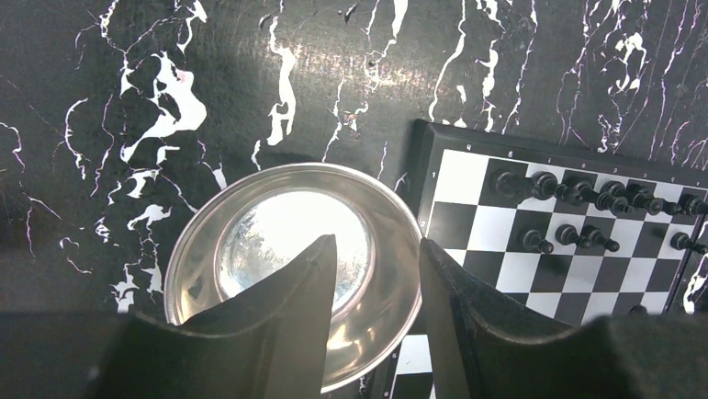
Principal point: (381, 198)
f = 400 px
[request] Find x, y, z, in millimetres, such that the black pawn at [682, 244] is at the fingertip point plus (x, y, z) along the camera axes x right, y forward, z up.
[reply] (253, 179, -21)
